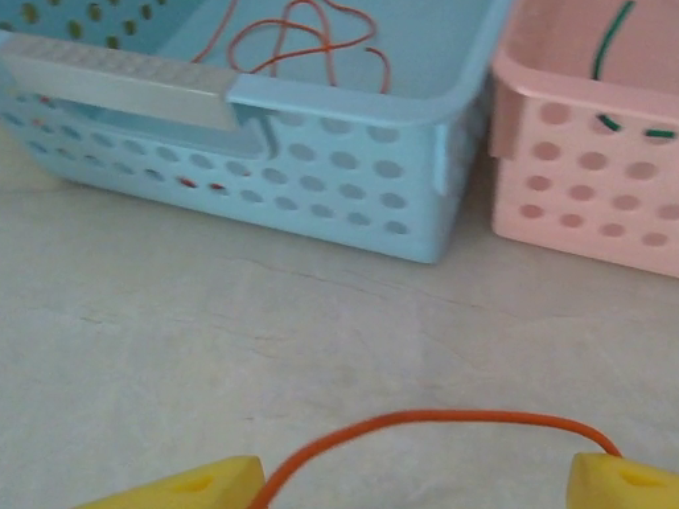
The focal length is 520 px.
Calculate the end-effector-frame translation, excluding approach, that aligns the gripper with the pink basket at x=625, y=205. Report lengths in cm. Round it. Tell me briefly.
The offset is 7 cm right and 2 cm up.
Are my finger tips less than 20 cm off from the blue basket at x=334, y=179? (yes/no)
Yes
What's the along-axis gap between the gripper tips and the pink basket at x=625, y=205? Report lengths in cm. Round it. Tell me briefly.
Around 10 cm to go.
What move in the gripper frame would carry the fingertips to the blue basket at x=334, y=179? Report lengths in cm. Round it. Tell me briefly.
Go 3 cm left, 3 cm up and 10 cm forward.
